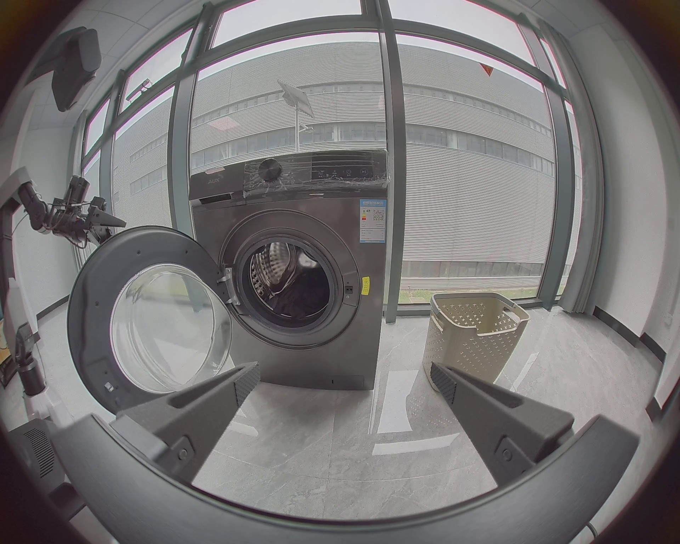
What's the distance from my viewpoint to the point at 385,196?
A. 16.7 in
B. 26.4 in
A
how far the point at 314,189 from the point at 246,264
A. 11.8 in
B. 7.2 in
A
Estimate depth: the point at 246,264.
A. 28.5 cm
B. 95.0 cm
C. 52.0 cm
C
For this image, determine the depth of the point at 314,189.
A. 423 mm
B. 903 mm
A
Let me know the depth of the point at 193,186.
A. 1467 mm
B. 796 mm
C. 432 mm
C
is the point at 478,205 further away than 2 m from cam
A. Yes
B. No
B
